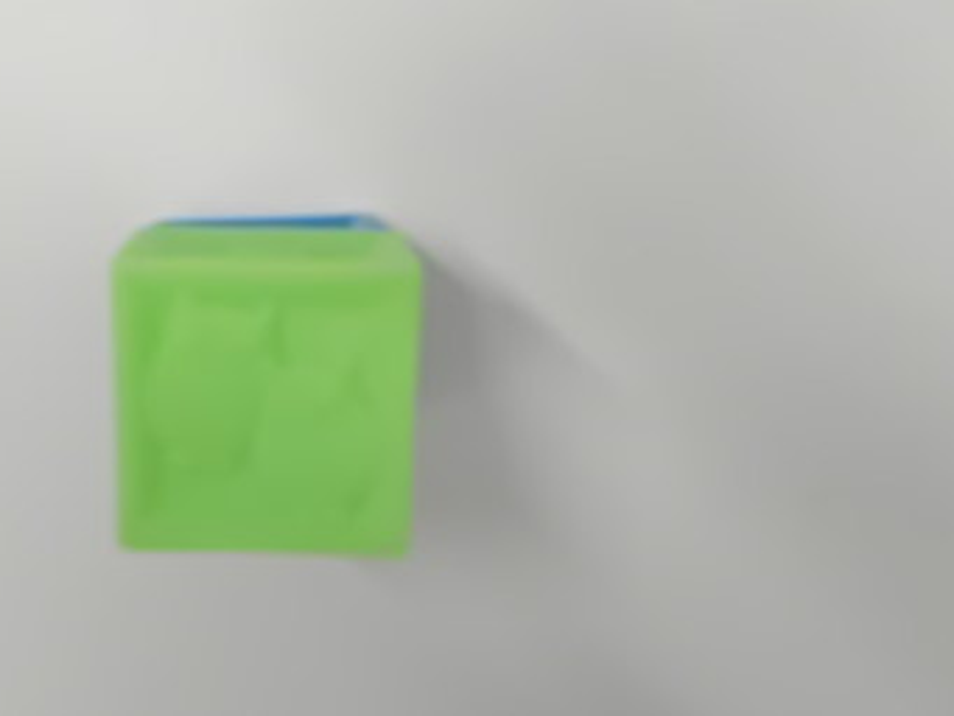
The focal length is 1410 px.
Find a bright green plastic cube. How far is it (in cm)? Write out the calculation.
Location: (264, 334)
Edge pixels: (118, 387), (415, 387)
Size in pixels = 415 - 118 = 297 px
Actual size ≈ 5.3 cm
Depth = focal length × actual size / size in pixels = 1410 × 5.3 / 297 = 25.2 cm
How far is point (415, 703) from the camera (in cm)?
38.1
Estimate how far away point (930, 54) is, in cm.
33.6
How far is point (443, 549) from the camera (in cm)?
36.9
